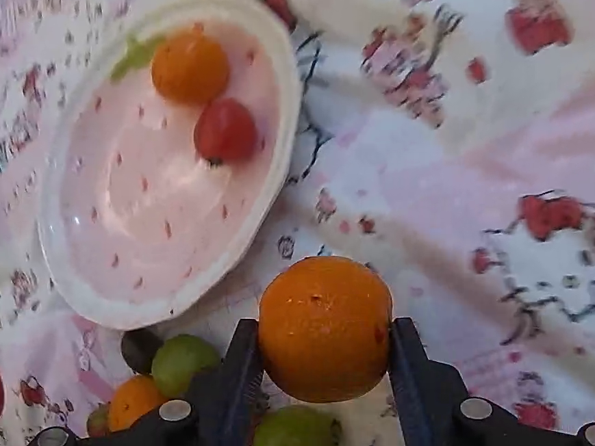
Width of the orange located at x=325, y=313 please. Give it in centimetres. Approximately 3.5 centimetres
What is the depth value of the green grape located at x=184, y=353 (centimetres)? Approximately 17.5 centimetres
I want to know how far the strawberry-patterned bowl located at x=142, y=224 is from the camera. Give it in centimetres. Approximately 23.2 centimetres
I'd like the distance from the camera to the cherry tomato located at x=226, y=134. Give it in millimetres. Approximately 193 millimetres
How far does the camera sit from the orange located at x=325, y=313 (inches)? Approximately 4.2 inches
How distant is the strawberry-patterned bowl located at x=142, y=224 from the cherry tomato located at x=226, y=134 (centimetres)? Approximately 8.3 centimetres
